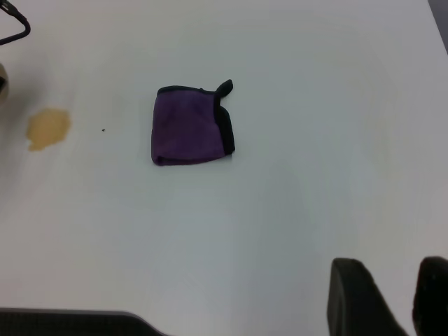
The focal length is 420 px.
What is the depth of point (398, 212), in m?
0.529
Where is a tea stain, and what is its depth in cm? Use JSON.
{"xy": [49, 126], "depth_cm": 59.6}
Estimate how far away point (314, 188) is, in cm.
54.6
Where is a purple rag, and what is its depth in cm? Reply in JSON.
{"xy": [192, 126], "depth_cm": 57.7}
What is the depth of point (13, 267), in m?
0.487
